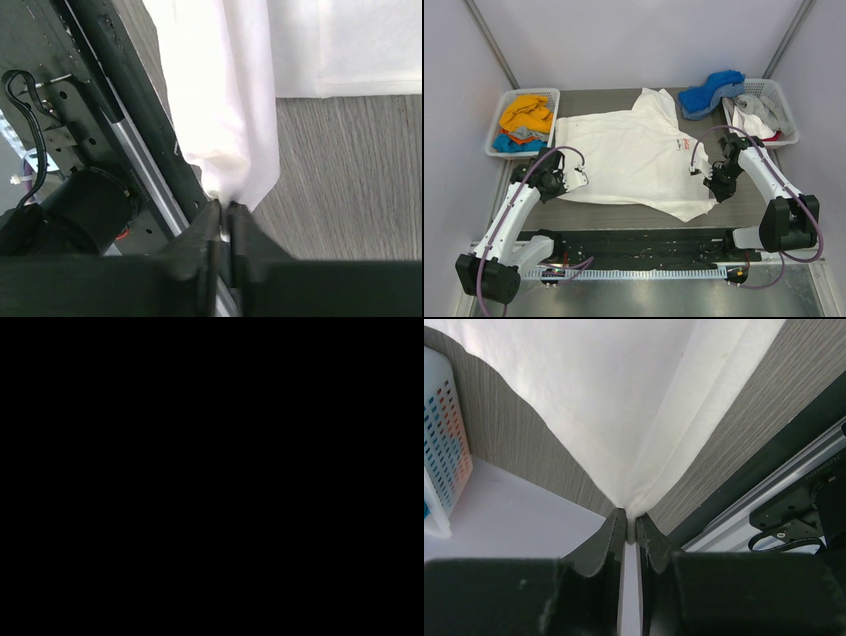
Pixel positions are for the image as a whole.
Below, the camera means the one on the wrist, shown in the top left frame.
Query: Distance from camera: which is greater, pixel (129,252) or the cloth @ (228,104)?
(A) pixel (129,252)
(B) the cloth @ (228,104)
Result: (A) pixel (129,252)
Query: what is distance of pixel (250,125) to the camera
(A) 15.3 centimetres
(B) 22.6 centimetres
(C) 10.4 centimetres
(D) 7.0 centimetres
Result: (A) 15.3 centimetres
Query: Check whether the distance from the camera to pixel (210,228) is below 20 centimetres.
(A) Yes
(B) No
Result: (A) Yes
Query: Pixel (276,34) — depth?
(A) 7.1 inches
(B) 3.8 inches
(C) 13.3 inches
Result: (A) 7.1 inches
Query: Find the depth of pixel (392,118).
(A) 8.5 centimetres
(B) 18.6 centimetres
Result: (B) 18.6 centimetres
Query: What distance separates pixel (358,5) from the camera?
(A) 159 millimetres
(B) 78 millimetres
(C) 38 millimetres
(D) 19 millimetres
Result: (A) 159 millimetres
